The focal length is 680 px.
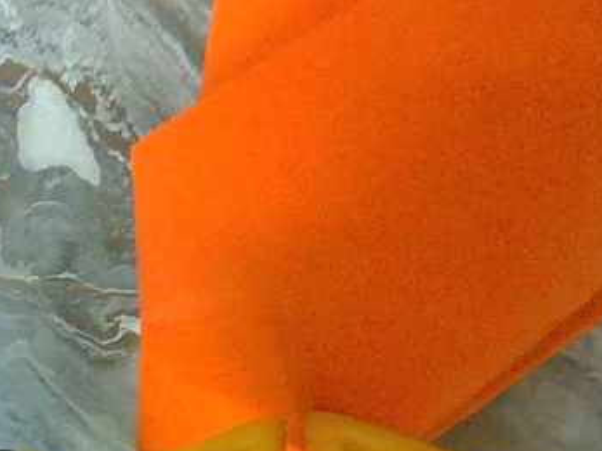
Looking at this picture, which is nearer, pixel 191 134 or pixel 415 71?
pixel 415 71

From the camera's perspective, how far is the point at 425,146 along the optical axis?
77 mm

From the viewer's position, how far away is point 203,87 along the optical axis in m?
0.096

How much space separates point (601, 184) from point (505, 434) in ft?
0.117

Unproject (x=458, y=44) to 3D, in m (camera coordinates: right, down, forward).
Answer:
(0.017, -0.020, 0.072)

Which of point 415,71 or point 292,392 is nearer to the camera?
point 415,71

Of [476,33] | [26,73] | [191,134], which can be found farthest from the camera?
[26,73]

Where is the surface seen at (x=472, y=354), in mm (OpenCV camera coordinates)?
(21, 15, 83)

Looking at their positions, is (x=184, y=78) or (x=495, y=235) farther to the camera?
(x=184, y=78)

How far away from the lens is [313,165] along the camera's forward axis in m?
0.086

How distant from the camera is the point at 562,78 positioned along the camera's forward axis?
0.222ft

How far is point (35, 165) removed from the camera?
0.123 meters

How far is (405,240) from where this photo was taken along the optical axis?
82 mm

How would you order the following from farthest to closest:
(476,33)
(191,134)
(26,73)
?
(26,73) > (191,134) > (476,33)

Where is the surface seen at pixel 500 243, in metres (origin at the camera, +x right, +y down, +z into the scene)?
(0.022, 0.002, 0.076)

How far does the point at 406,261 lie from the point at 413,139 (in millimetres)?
15

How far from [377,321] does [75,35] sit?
2.60 inches

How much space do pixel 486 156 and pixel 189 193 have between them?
0.045 meters

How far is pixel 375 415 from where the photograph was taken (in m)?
0.093

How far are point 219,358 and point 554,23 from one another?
68mm

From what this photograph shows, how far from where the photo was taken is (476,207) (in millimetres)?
76

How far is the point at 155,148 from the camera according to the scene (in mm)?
102

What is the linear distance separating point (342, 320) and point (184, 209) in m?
0.029
